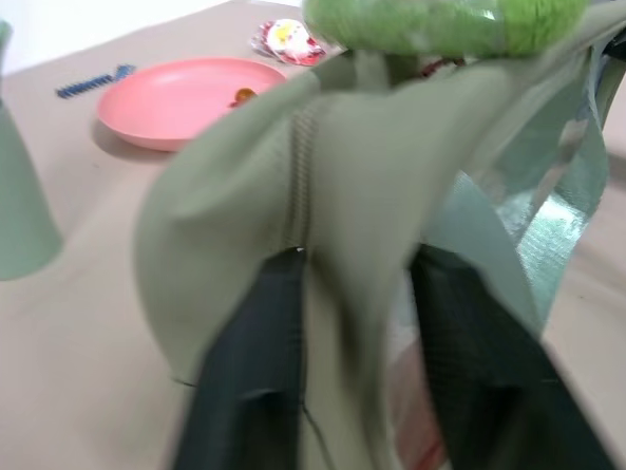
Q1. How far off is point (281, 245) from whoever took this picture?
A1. About 10.9 centimetres.

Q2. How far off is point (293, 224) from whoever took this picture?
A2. About 10.6 centimetres.

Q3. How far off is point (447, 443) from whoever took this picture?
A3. About 7.6 centimetres.

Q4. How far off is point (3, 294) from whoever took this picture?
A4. About 27.0 centimetres.

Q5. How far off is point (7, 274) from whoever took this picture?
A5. About 26.8 centimetres.

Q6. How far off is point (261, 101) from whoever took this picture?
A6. About 11.8 centimetres.

